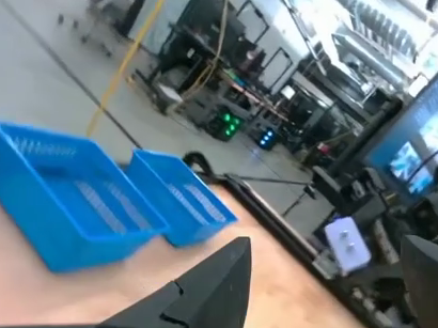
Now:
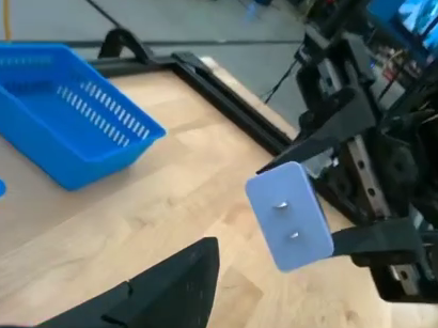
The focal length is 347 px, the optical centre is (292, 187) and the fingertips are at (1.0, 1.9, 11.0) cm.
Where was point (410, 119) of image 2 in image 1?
[405, 209]
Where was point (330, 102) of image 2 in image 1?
[360, 200]
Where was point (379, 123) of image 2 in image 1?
[391, 208]
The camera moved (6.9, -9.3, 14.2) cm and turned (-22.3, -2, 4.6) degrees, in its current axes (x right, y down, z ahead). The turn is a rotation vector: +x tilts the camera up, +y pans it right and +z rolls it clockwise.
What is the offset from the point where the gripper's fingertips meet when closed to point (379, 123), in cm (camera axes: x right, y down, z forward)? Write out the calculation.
Match in image 1: (391, 208)
Lens distortion: small
Without the rotation = (391, 208) rotated by (22.3, 2, -4.6) degrees = (406, 59)
Shift in y = 59 − 123 = -64 px
Pixels from centre = 59 − 187 = -128 px
Depth = (focal length × move down − pixels from centre × move ahead) ÷ shift = (347 × (-9.3) − (-128) × 14.2) ÷ (-64) = (-3227.1 − (-1817.6)) ÷ (-64) = -1409.5 ÷ (-64) = 22.0 cm
Right of the camera = (x − centre x) × depth ÷ focal length = (379 − 292) × 22.0 ÷ 347 = 5.5 cm
Down from the camera = (y − centre y) × depth ÷ focal length = (123 − 187) × 22.0 ÷ 347 = -4.1 cm
From the fingertips = (right, down, depth) − fingertips = (5.5, -4.1, 22.0) − (1.0, 1.9, 11.0) = (4.5, -6.0, 11.0) cm
If I closed now, would that point be between the fingertips? no
